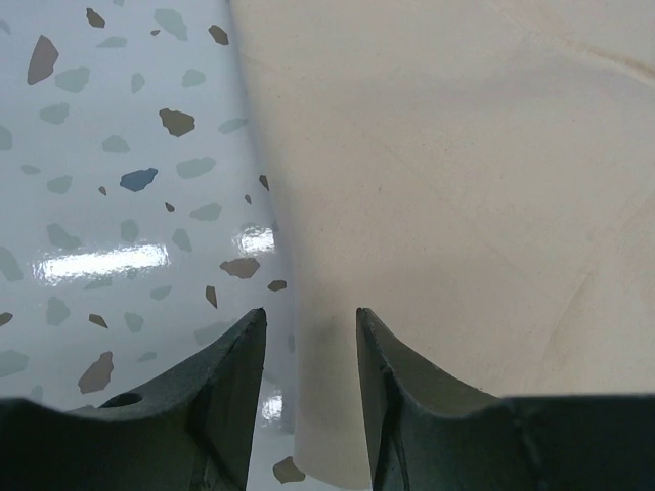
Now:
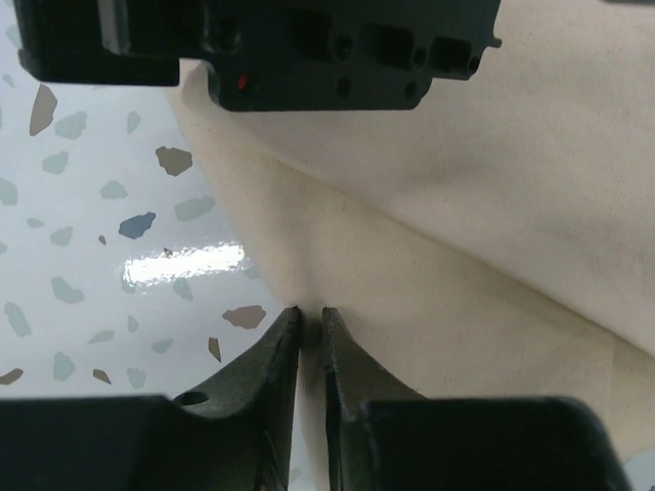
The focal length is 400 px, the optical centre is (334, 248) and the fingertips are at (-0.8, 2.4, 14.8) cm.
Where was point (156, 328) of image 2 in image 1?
[154, 276]
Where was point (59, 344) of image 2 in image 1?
[54, 289]
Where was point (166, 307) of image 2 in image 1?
[165, 256]
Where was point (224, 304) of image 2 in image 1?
[222, 255]
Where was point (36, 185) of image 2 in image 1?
[33, 133]
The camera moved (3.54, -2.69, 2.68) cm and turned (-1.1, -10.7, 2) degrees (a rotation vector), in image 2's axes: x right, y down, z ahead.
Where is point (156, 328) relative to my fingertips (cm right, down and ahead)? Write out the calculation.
Same point in image 1: (154, 276)
Lens distortion: small
Without the rotation = (154, 276) rotated by (1.1, 10.7, -2) degrees = (239, 271)
Parallax in x = 239 − 156 = 83 px
Pixels from centre = 239 − 334 = -95 px
Depth = (focal length × move right − pixels from centre × move ahead) ÷ parallax = (400 × 3.54 − (-95) × 2.68) ÷ 83 = (1416 − (-254.6)) ÷ 83 = 1670.6 ÷ 83 = 20.1 cm
Right of the camera = (x − centre x) × depth ÷ focal length = (156 − 334) × 20.1 ÷ 400 = -8.9 cm
Down from the camera = (y − centre y) × depth ÷ focal length = (328 − 248) × 20.1 ÷ 400 = 4.0 cm
From the fingertips = (right, down, depth) − fingertips = (-8.9, 4.0, 20.1) − (-0.8, 2.4, 14.8) = (-8.1, 1.6, 5.3) cm
If I closed now, would that point be between the fingertips? no
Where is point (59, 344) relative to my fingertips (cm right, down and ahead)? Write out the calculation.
Same point in image 1: (54, 289)
Lens distortion: small
Without the rotation = (54, 289) rotated by (1.1, 10.7, -2) degrees = (155, 285)
Parallax in x = 155 − 59 = 96 px
Pixels from centre = 155 − 334 = -179 px
Depth = (focal length × move right − pixels from centre × move ahead) ÷ parallax = (400 × 3.54 − (-179) × 2.68) ÷ 96 = (1416 − (-479.72)) ÷ 96 = 1895.72 ÷ 96 = 19.7 cm
Right of the camera ≈ -13.7 cm
Down from the camera ≈ 4.8 cm
From the fingertips = (right, down, depth) − fingertips = (-13.7, 4.8, 19.7) − (-0.8, 2.4, 14.8) = (-12.9, 2.4, 4.9) cm
If I closed now, would that point be between the fingertips? no
